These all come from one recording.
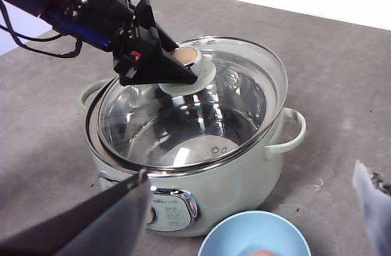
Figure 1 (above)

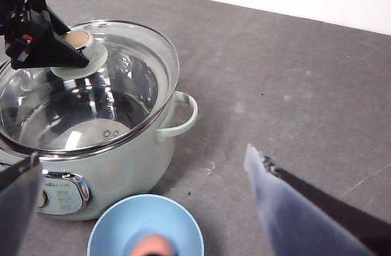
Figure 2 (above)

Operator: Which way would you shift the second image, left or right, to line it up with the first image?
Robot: Right.
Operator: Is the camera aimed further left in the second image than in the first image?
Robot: No.
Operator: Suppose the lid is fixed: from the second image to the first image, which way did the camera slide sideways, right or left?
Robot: Left.
